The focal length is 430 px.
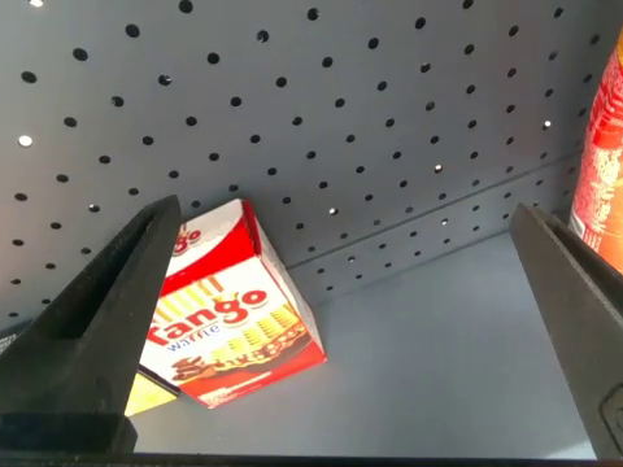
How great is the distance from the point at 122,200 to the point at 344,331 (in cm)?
18.6

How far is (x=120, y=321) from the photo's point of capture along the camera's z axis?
91mm

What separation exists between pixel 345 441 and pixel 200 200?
180 millimetres

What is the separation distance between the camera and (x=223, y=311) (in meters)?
0.24

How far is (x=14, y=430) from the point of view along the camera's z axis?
0.06m

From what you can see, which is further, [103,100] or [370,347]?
[370,347]

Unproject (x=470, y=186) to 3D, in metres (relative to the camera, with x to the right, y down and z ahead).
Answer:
(0.114, -0.034, 0.305)

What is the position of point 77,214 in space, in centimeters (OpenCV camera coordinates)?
(-12.7, -1.0, 23.6)

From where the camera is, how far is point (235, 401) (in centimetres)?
31.9

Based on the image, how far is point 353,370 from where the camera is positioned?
0.31 meters

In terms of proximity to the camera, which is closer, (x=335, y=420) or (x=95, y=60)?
(x=95, y=60)

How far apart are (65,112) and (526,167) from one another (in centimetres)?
28.7

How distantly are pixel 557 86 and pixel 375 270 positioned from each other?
174 mm

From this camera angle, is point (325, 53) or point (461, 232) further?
point (461, 232)

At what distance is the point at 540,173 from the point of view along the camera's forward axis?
0.31 m

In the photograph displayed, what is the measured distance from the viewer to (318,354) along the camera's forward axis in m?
0.31

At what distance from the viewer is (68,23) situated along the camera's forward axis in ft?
0.57

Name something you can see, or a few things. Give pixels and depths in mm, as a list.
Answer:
- red-and-white wafer box (232, 311): 244 mm
